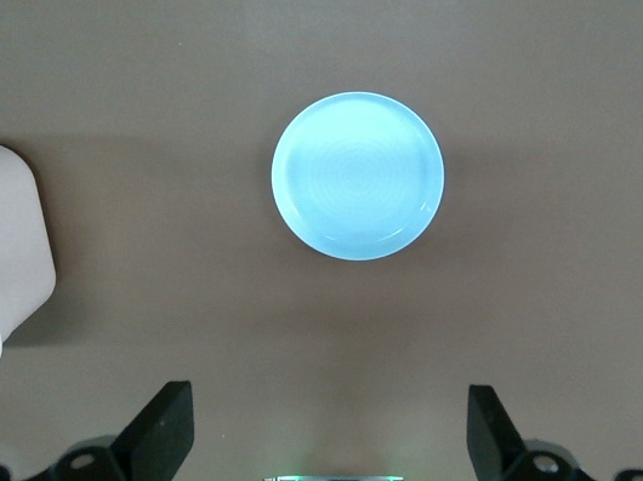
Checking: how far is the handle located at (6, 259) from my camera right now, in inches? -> About 17.5 inches.
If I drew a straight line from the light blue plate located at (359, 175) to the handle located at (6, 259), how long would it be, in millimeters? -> About 355 millimeters apart.
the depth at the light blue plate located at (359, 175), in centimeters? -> 51.7 centimeters from the camera.
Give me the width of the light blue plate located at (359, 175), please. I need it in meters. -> 0.186 meters
